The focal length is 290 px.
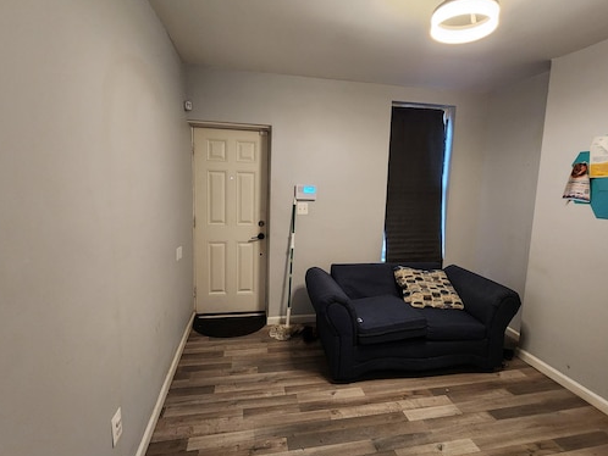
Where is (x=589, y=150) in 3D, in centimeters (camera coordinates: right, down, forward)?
(209, -57, 210)

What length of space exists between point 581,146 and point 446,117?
56.7 inches

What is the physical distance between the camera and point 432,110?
3301 millimetres

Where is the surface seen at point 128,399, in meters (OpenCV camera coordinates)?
(-0.86, 0.84, 1.47)

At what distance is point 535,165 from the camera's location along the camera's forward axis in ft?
8.83

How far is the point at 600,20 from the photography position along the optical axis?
5.73ft

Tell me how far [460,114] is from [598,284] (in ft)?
6.89

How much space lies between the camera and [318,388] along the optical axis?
7.30 ft

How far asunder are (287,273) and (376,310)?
107cm

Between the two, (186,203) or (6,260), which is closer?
(6,260)

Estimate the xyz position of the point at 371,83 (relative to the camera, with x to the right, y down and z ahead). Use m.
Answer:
(0.72, -1.53, 3.02)

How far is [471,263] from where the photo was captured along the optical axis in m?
3.56

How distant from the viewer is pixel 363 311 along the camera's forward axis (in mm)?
2444

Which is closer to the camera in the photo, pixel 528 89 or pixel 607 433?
pixel 607 433

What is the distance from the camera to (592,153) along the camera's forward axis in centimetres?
207

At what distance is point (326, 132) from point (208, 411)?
2590mm

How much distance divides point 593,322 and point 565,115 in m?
1.57

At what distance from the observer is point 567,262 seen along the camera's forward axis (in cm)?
226

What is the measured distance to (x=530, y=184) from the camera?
9.01ft

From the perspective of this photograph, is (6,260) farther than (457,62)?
No

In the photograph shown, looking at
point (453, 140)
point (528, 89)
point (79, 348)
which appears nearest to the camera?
point (79, 348)

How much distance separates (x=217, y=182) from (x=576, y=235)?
3146 mm

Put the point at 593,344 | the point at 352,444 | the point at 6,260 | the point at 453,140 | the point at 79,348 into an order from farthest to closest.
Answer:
1. the point at 453,140
2. the point at 593,344
3. the point at 352,444
4. the point at 79,348
5. the point at 6,260
